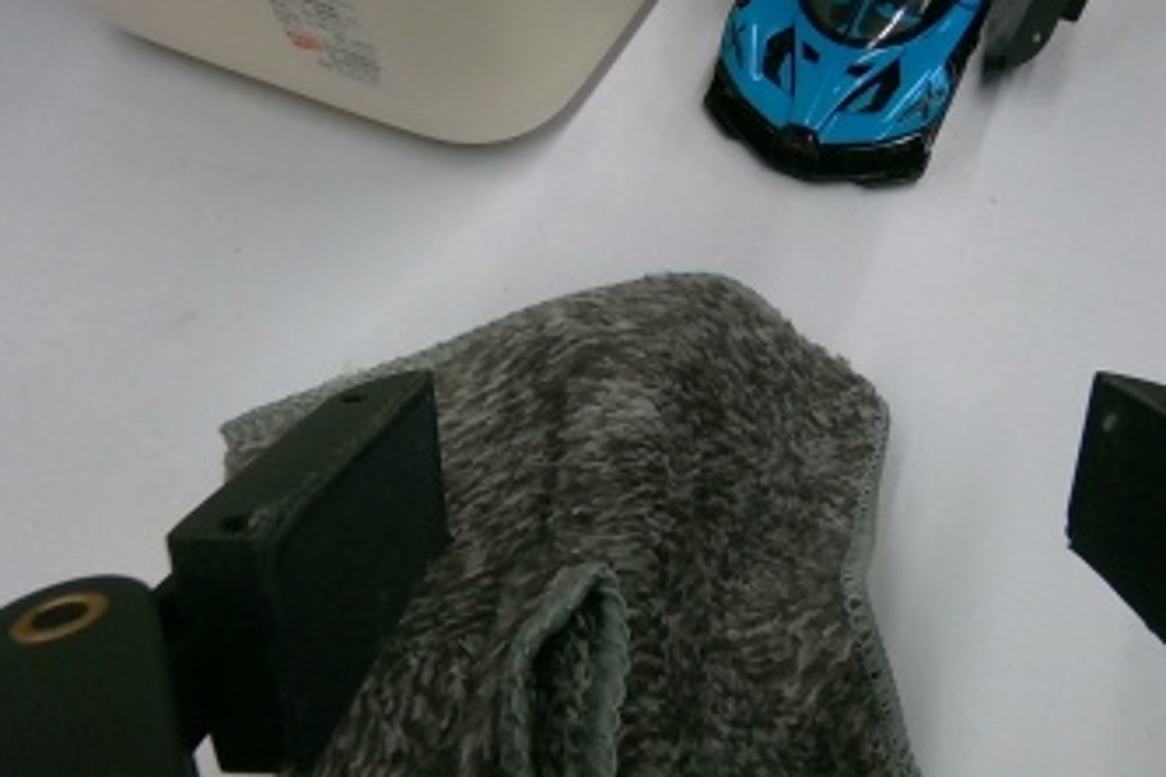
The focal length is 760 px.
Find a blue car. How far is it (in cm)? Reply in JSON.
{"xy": [856, 15], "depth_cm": 21.5}
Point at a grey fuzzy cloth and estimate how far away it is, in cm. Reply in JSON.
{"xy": [635, 635], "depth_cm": 9.9}
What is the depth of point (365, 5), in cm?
16.9
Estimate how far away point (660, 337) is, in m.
0.137
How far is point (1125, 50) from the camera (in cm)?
24.3
